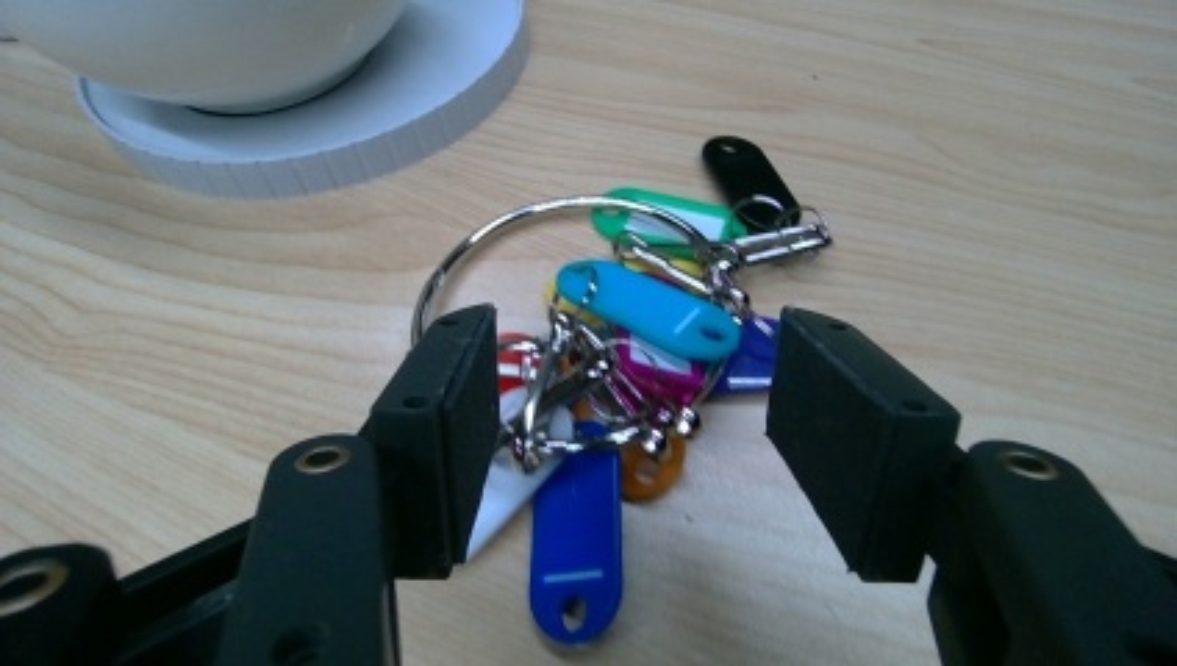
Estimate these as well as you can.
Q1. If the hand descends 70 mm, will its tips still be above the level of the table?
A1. Nope.

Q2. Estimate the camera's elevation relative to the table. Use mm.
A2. 139

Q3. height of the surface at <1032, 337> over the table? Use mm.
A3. 0

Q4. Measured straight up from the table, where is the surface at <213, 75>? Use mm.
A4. 42

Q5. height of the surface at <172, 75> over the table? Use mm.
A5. 44

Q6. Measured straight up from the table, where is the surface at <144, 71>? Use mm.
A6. 46

